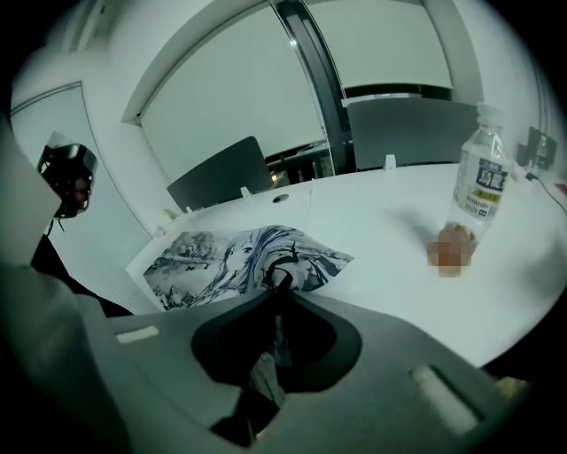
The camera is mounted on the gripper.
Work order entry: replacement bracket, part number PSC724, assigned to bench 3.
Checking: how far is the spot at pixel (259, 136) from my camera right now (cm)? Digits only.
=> 61.3
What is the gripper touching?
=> A black-and-white printed sheet or cloth.
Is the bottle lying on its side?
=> No, the bottle is upright.
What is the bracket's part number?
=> PSC724
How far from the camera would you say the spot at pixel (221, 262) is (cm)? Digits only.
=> 31.4
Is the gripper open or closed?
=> The gripper looks closed, with its tips together.
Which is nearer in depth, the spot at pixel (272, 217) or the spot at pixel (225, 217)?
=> spot at pixel (272, 217)
